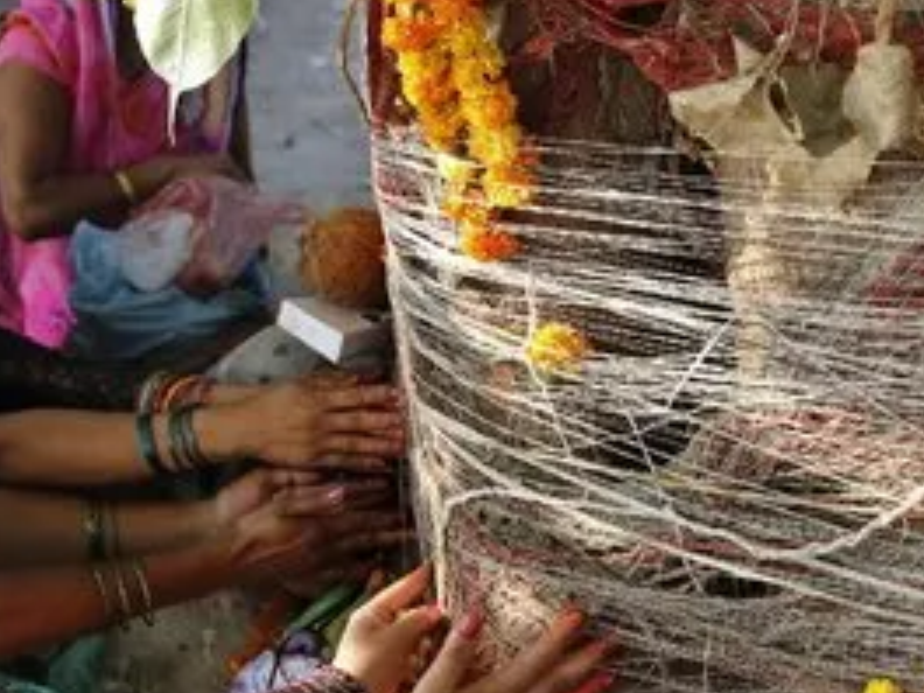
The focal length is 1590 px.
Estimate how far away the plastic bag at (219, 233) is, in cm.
321.7
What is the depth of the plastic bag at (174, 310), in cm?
312.7
